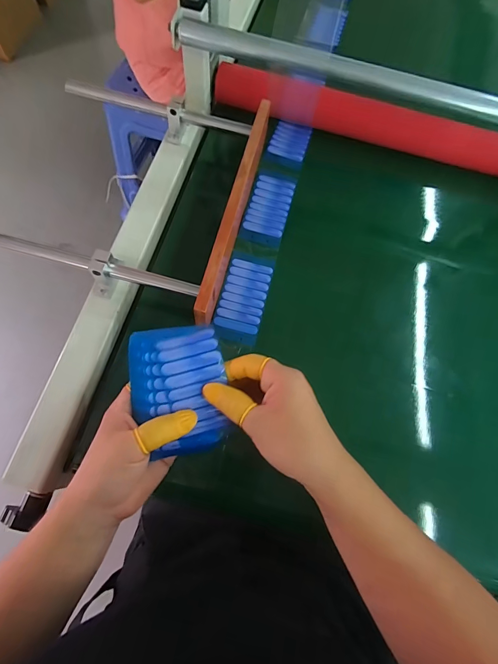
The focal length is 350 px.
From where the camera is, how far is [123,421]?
11.72 inches

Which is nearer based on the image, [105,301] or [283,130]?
[105,301]

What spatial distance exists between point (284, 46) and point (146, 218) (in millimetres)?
334

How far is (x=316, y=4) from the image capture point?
58.9cm

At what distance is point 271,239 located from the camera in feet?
1.472

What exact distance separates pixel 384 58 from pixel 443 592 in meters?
2.058

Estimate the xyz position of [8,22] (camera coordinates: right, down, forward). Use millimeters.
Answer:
(-1081, -1392, 1579)

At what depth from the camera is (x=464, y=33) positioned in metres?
1.384

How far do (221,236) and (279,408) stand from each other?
19.8cm

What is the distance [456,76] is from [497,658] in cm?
192.2

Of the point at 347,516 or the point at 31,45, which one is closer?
the point at 347,516

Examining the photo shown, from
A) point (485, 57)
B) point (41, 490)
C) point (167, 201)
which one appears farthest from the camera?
point (485, 57)

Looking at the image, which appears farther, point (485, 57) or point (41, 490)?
point (485, 57)

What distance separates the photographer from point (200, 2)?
1.276ft

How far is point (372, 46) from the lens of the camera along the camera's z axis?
1.595 meters

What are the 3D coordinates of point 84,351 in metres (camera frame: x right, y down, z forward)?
(-0.176, 0.021, 0.376)

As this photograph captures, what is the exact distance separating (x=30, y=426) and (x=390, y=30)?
202.5 centimetres

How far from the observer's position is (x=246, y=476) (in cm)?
50.0

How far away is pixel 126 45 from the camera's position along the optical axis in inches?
30.87

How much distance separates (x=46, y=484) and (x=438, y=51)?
2.019 meters

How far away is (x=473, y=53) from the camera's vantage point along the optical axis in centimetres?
139.2

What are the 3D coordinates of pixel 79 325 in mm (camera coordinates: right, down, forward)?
(-186, -7, 383)

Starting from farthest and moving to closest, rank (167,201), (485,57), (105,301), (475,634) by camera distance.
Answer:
(485,57) > (167,201) > (105,301) > (475,634)
